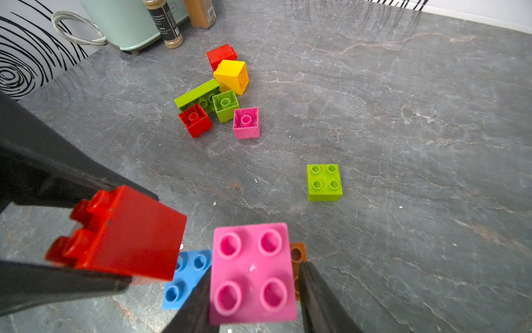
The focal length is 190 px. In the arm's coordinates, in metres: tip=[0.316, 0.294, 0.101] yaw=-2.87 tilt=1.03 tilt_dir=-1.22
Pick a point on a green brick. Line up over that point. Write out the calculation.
Green brick: at (322, 174)
Where the gripper would land: (261, 272)
Error right in the image ≈ 0.054 m
Error up in the image ≈ 0.088 m
Image right, in the arm's axes = (cos(yaw), sin(yaw)) = (cos(-2.87), sin(-2.87)) = (-0.963, -0.268)
Image up, in the arm's axes = (-sin(yaw), cos(yaw)) = (0.268, -0.963)
Move = error right · image right + error up · image up = 0.054 · (-0.963, -0.268) + 0.088 · (0.268, -0.963) = (-0.028, -0.099) m
Target = tip + move = (0.316, 0.294) + (-0.028, -0.099) = (0.288, 0.195) m
Length of the move = √((-0.028)² + (-0.099)²) = 0.103 m
Lined up to begin with (within 0.02 m)? 0.103 ≥ 0.02, so no
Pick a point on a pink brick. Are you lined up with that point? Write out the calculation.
Pink brick: at (252, 276)
Where the gripper would land: (261, 272)
Error right in the image ≈ 0.000 m
Error up in the image ≈ -0.004 m
Image right, in the arm's axes = (cos(yaw), sin(yaw)) = (cos(-2.87), sin(-2.87)) = (-0.963, -0.268)
Image up, in the arm's axes = (-sin(yaw), cos(yaw)) = (0.268, -0.963)
Move = error right · image right + error up · image up = 0.000 · (-0.963, -0.268) + (-0.004) · (0.268, -0.963) = (-0.001, 0.004) m
Target = tip + move = (0.316, 0.294) + (-0.001, 0.004) = (0.315, 0.298) m
Length of the move = √((-0.001)² + 0.004²) = 0.004 m
Lined up (within 0.02 m)? 0.004 < 0.02, so yes
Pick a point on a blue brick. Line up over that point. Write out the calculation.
Blue brick: at (194, 261)
Where the gripper would land: (261, 272)
Error right in the image ≈ -0.047 m
Error up in the image ≈ 0.007 m
Image right, in the arm's axes = (cos(yaw), sin(yaw)) = (cos(-2.87), sin(-2.87)) = (-0.963, -0.268)
Image up, in the arm's axes = (-sin(yaw), cos(yaw)) = (0.268, -0.963)
Move = error right · image right + error up · image up = -0.047 · (-0.963, -0.268) + 0.007 · (0.268, -0.963) = (0.047, 0.006) m
Target = tip + move = (0.316, 0.294) + (0.047, 0.006) = (0.363, 0.300) m
Length of the move = √(0.047² + 0.006²) = 0.047 m
Lined up to begin with (within 0.02 m)? 0.047 ≥ 0.02, so no
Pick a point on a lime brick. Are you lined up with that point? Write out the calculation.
Lime brick: at (226, 103)
Where the gripper would land: (261, 272)
Error right in the image ≈ -0.060 m
Error up in the image ≈ 0.202 m
Image right, in the arm's axes = (cos(yaw), sin(yaw)) = (cos(-2.87), sin(-2.87)) = (-0.963, -0.268)
Image up, in the arm's axes = (-sin(yaw), cos(yaw)) = (0.268, -0.963)
Move = error right · image right + error up · image up = -0.060 · (-0.963, -0.268) + 0.202 · (0.268, -0.963) = (0.112, -0.178) m
Target = tip + move = (0.316, 0.294) + (0.112, -0.178) = (0.428, 0.116) m
Length of the move = √(0.112² + (-0.178)²) = 0.210 m
Lined up (within 0.02 m)? 0.210 ≥ 0.02, so no
